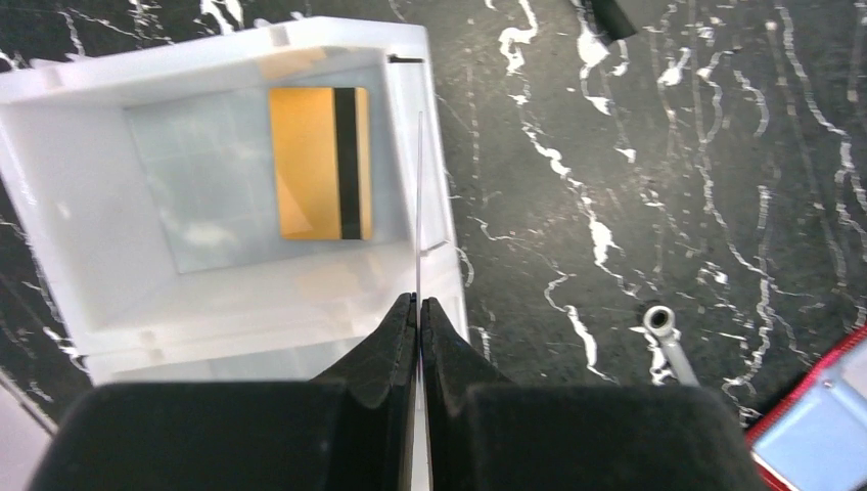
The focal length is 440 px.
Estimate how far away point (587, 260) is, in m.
0.27
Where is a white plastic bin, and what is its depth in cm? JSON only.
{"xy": [188, 292], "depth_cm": 23.6}
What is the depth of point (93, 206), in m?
0.20
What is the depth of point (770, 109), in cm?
24.9
